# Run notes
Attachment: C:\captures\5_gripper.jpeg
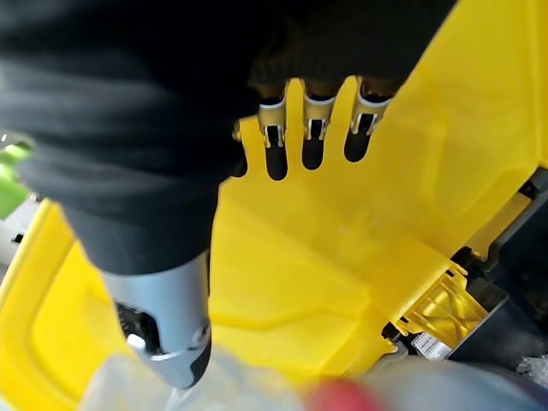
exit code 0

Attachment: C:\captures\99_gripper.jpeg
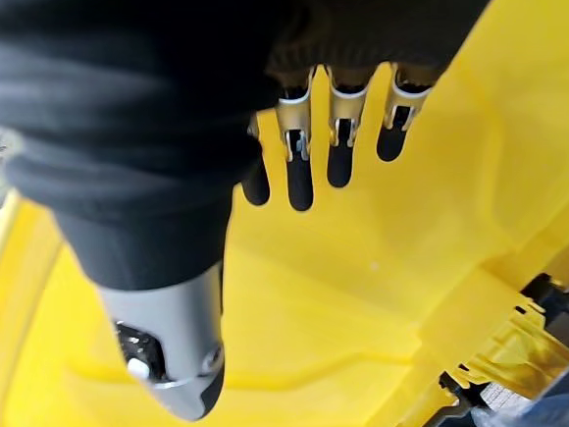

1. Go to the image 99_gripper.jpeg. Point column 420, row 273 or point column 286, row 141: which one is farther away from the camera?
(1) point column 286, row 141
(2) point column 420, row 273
(2) point column 420, row 273
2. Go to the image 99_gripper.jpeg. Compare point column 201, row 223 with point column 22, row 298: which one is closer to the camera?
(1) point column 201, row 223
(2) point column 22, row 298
(1) point column 201, row 223
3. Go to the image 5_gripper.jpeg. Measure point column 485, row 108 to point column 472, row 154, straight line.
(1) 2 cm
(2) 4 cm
(2) 4 cm
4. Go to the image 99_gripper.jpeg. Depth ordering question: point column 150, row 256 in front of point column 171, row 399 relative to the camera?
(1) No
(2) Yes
(2) Yes
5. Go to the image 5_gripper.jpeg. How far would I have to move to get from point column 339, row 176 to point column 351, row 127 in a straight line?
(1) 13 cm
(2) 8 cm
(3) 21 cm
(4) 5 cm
(2) 8 cm
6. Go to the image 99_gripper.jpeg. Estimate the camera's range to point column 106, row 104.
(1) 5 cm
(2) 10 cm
(1) 5 cm
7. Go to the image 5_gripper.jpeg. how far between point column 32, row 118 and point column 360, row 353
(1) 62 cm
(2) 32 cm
(2) 32 cm
